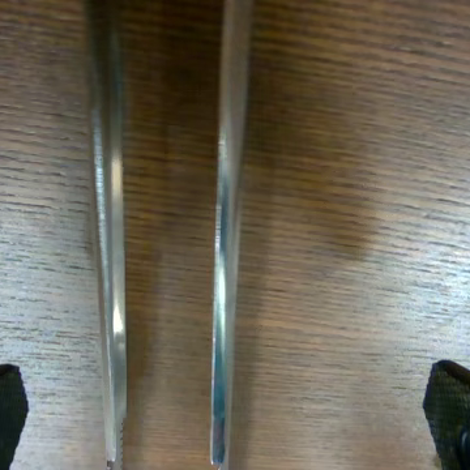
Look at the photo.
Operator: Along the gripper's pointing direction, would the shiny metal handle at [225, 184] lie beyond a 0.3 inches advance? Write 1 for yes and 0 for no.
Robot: 1
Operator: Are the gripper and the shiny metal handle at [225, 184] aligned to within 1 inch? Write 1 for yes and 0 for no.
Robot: 0
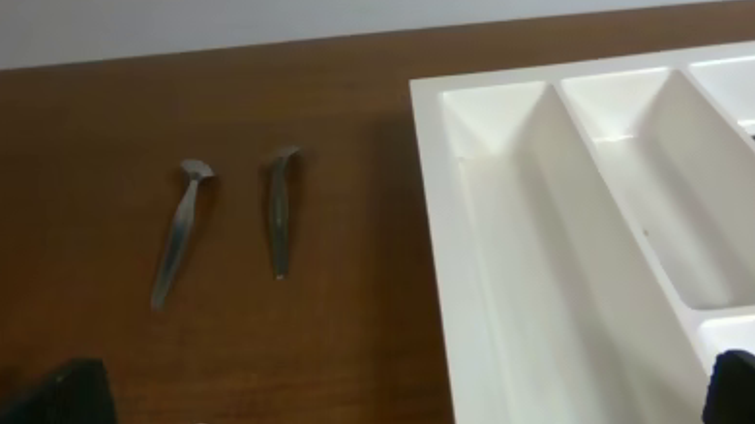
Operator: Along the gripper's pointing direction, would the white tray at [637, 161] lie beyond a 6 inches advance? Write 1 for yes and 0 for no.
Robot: 1
